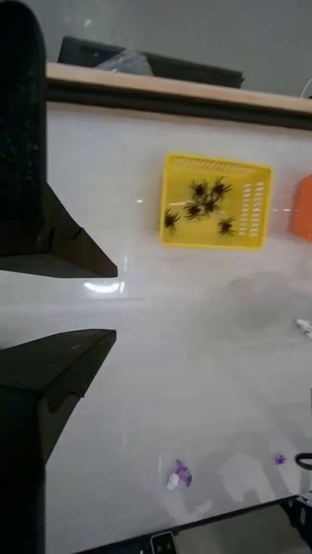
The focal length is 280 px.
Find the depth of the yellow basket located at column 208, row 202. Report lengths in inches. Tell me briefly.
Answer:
The depth is 16.2 inches.
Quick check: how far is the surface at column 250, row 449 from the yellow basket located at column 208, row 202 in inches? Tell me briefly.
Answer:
Roughly 18.7 inches.
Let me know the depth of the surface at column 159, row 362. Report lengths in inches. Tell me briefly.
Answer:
Around 17.8 inches.
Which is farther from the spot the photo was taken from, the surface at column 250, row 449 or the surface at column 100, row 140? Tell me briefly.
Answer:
The surface at column 250, row 449.
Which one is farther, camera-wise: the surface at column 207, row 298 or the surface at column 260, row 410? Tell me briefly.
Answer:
The surface at column 260, row 410 is further away.
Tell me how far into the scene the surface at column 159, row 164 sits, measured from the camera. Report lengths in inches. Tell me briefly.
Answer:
It's about 15.2 inches away.
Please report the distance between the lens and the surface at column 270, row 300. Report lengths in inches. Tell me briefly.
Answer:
18.8 inches from the camera.
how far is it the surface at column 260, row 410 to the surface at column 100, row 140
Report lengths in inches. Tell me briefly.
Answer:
Around 20.9 inches, point to point.
